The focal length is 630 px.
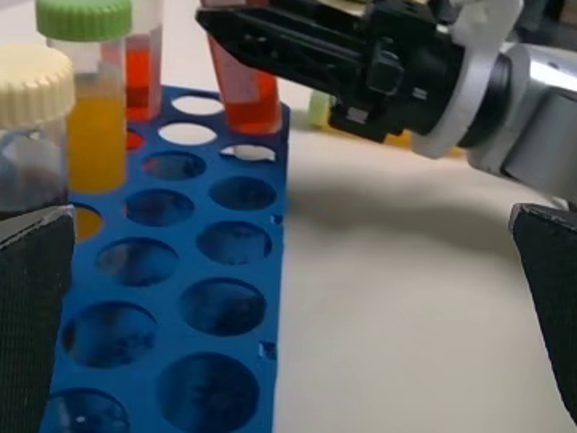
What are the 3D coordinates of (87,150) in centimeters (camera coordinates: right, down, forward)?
(-8.0, -2.6, 24.5)

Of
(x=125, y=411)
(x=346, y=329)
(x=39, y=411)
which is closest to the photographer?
(x=39, y=411)

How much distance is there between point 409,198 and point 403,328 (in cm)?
10.5

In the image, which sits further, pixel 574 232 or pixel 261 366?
pixel 261 366

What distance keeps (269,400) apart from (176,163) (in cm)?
14.5

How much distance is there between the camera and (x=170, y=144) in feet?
0.956

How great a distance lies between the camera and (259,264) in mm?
224

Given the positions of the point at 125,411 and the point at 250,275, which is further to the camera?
the point at 250,275

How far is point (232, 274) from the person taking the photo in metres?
0.219

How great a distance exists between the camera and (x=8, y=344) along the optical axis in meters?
0.074

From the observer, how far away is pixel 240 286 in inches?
8.58

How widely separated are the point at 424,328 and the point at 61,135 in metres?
0.171

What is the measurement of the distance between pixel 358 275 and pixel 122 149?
122 millimetres

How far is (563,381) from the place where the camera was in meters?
0.092

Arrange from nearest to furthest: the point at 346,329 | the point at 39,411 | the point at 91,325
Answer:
the point at 39,411, the point at 91,325, the point at 346,329

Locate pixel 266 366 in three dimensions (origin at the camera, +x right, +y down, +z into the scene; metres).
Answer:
(-0.007, 0.042, 0.182)

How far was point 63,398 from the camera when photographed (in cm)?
17.7

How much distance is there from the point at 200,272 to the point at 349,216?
0.136 metres

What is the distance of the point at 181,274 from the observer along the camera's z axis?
0.215 metres

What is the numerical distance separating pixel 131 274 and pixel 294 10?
0.152 metres

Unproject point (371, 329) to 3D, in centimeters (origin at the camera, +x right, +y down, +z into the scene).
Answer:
(3.4, 4.7, 27.0)

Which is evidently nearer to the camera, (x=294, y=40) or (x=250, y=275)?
(x=250, y=275)

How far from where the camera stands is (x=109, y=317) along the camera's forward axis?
20.3cm
